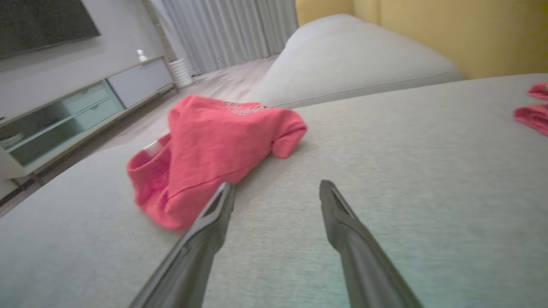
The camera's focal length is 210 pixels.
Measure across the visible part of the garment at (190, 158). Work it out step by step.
Actual size: about 17.2 cm
Opposite edges: (134, 198), (265, 106)
Apparent size = sqrt((265 - 134)^2 + (198 - 106)^2) = 160 px
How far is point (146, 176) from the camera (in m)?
0.21
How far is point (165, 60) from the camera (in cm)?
266.8
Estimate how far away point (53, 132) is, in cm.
158.6
